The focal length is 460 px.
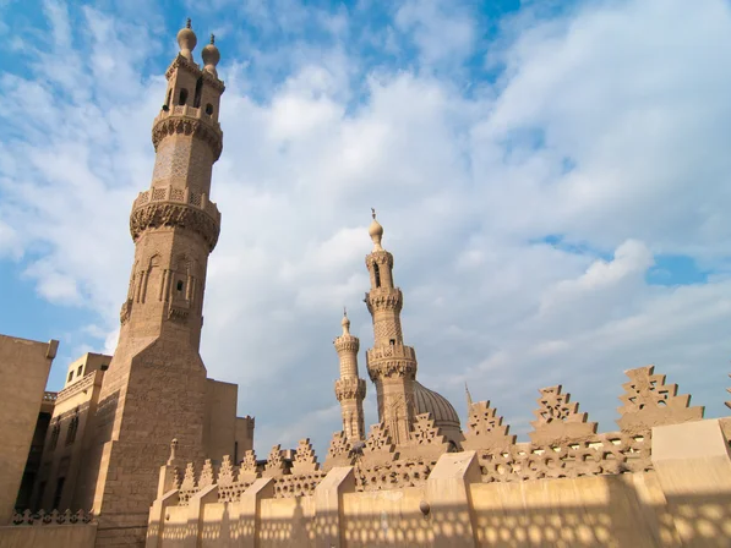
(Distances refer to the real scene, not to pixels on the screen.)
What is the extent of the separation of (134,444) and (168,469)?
1.45m

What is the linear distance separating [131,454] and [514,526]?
13.5m

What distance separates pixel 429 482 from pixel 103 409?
15024 mm

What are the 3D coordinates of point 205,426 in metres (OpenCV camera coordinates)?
(-6.88, 6.54, 19.69)

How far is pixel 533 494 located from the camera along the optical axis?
243 inches

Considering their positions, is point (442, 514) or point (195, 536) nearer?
point (442, 514)

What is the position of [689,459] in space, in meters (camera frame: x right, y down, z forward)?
(3.40, 1.94, 4.81)

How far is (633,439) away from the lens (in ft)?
19.7

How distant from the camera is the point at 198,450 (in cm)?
1676

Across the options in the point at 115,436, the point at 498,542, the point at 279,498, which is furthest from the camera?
the point at 115,436

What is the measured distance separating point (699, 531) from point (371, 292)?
25103 millimetres

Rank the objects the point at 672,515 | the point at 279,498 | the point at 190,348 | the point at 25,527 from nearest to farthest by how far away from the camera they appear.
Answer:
1. the point at 672,515
2. the point at 279,498
3. the point at 25,527
4. the point at 190,348

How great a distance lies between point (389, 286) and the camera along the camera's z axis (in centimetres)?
2950

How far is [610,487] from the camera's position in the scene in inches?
219

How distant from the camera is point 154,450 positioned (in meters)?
15.7

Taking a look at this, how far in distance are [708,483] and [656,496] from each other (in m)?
0.65

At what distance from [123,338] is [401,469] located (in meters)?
14.3

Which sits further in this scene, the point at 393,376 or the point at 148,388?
the point at 393,376

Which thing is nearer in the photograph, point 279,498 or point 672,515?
point 672,515

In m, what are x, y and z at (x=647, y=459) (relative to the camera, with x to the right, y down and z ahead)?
(3.56, 2.35, 5.82)

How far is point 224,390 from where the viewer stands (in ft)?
70.3

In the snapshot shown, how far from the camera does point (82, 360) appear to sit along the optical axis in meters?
26.4

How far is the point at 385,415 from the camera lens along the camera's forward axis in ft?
87.8
